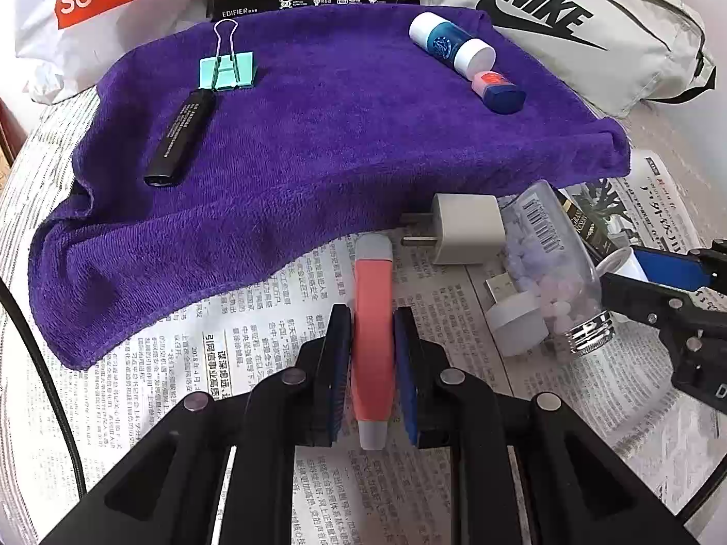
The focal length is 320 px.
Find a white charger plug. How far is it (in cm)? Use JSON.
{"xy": [466, 229], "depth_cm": 12.7}
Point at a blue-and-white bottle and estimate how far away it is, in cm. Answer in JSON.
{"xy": [448, 40], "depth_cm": 21.6}
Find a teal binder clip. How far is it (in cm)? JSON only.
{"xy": [227, 70], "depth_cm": 18.7}
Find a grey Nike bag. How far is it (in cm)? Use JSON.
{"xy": [556, 7], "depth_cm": 21.7}
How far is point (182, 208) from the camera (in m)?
0.14
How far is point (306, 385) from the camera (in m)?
0.07
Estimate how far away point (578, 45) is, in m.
0.23
